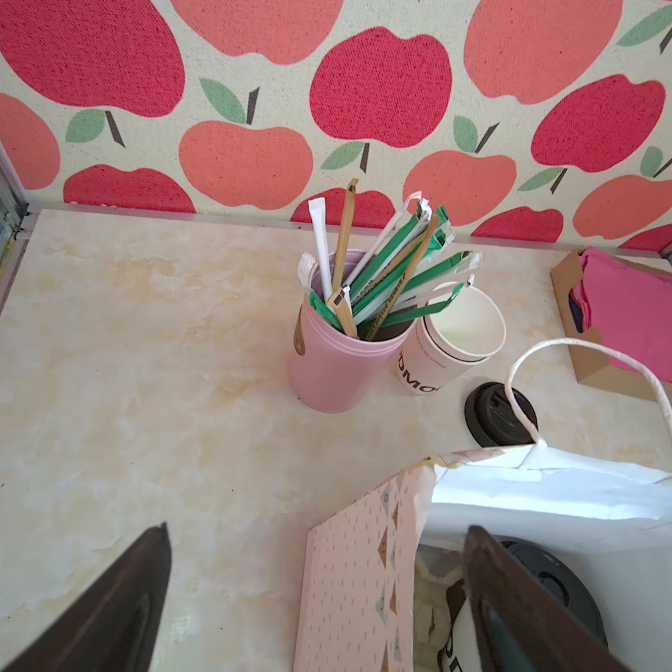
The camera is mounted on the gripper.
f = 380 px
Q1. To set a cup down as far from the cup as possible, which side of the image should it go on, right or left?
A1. left

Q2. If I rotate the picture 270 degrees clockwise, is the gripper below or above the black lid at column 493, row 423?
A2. below

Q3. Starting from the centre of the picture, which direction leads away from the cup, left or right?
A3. left

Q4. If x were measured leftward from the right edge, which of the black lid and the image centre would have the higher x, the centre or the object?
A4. the centre

